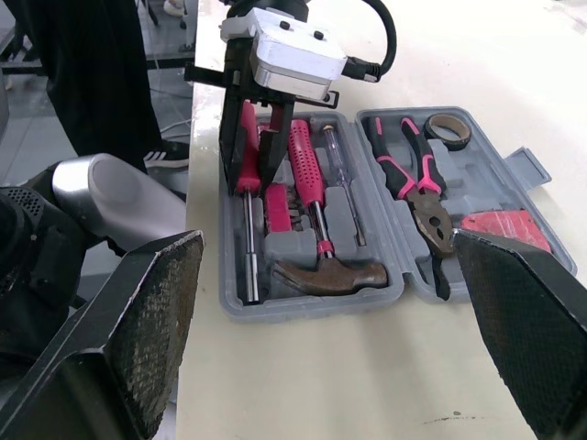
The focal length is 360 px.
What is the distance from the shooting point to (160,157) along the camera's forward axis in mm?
1204

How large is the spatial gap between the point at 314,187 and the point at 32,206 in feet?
0.784

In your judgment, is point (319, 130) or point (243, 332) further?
point (319, 130)

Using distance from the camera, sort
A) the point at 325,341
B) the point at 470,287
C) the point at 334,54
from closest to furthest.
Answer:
the point at 470,287 → the point at 334,54 → the point at 325,341

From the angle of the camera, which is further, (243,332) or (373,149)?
(373,149)

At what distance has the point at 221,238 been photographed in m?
0.257

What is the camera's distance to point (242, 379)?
0.211m

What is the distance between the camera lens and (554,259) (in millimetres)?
71

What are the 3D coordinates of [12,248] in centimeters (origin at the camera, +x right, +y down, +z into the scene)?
(-21.1, 2.1, 26.5)

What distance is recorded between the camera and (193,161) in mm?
325

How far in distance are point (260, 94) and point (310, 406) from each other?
0.200 m

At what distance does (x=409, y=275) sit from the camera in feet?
0.806

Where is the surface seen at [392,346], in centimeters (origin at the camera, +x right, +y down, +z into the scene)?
(6.2, 7.9, 22.6)

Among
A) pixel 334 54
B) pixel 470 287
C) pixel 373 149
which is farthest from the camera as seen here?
pixel 373 149

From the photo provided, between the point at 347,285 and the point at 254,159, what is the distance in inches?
4.82

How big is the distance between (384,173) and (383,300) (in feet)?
0.377

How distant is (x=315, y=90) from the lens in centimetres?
20.1

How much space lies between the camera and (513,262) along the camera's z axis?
73 millimetres

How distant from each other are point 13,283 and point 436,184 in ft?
1.097

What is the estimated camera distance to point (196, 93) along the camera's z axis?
0.396 m

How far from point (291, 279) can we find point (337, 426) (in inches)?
3.56

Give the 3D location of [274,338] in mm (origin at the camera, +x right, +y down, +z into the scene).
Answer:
(-12, 74, 226)
